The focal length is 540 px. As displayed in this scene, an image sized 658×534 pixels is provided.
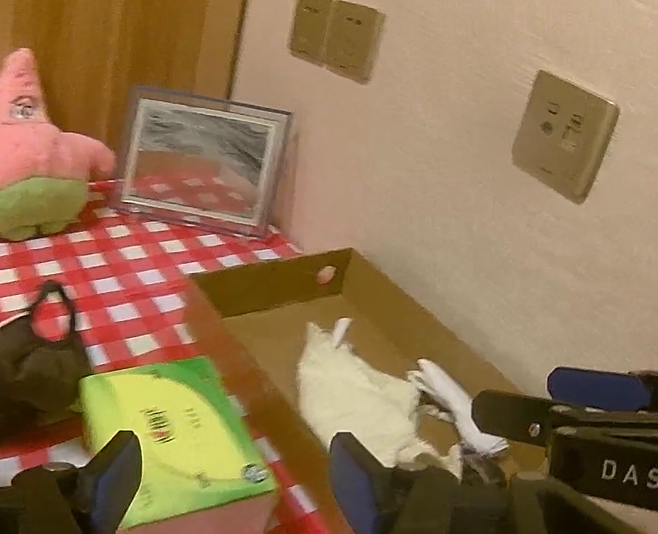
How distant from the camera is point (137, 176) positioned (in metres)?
0.68

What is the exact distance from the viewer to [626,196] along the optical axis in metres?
0.39

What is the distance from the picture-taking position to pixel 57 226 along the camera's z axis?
611 millimetres

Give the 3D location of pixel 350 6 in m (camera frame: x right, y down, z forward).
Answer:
(0.035, -0.308, 0.591)

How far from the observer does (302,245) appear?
2.434ft

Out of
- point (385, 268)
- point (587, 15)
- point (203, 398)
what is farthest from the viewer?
point (385, 268)

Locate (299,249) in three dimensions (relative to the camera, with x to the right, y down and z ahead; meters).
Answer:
(-0.040, -0.024, 0.747)

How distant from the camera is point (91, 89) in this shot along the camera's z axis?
691 mm

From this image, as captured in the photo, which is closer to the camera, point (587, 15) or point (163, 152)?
point (587, 15)

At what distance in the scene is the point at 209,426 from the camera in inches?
12.86

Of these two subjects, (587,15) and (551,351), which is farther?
(551,351)

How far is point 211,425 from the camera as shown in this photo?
1.075ft

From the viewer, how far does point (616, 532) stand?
7.2 cm

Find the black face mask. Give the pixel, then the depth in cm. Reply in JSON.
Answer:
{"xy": [11, 370], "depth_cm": 29.1}

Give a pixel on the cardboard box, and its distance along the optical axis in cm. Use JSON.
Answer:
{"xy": [406, 306], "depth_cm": 57.1}

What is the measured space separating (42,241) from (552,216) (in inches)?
22.18

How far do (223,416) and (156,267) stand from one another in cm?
31.9

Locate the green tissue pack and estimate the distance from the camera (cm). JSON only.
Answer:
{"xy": [179, 439], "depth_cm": 30.9}

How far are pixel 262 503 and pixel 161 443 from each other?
7.2 cm

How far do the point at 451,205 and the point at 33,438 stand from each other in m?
0.44
